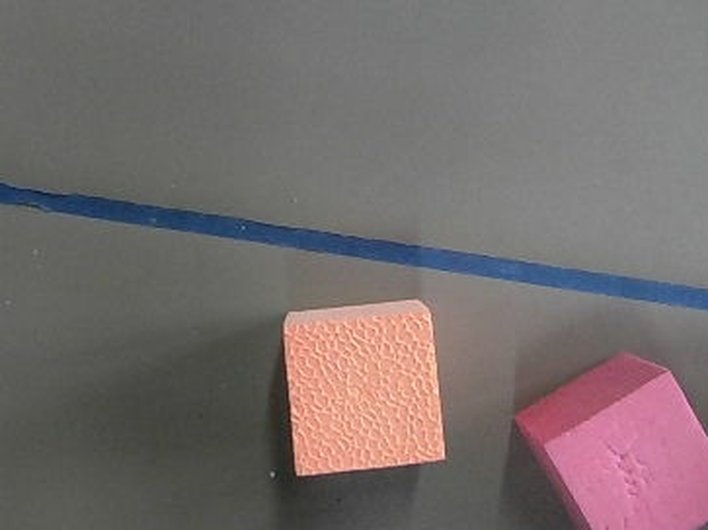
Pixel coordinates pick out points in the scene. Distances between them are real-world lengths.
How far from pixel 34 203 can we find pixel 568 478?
263 mm

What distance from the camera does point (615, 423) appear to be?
36.4 centimetres

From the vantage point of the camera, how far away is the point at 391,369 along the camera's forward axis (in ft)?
1.18

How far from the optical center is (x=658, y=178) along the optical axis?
41.9 centimetres

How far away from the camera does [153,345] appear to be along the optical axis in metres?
0.42

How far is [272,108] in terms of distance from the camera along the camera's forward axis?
414 mm

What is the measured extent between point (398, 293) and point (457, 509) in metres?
0.10

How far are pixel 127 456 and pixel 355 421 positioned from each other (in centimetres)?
12.3

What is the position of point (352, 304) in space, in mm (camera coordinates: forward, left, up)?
(418, 1, -18)

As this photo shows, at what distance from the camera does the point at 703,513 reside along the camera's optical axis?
36.7 cm

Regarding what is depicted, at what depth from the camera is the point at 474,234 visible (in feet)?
1.37

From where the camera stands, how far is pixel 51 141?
1.352ft

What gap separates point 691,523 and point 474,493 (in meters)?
0.10

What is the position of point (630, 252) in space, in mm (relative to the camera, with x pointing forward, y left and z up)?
(420, -129, 6)

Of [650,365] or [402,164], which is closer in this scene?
[650,365]

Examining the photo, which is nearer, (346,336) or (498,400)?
(346,336)

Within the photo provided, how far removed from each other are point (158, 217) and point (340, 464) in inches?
5.60

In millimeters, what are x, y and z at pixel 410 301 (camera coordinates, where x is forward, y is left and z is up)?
(411, -26, -16)

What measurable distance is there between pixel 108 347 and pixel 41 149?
0.10 m

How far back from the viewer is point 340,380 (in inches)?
14.14

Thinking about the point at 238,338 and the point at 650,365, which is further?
the point at 238,338
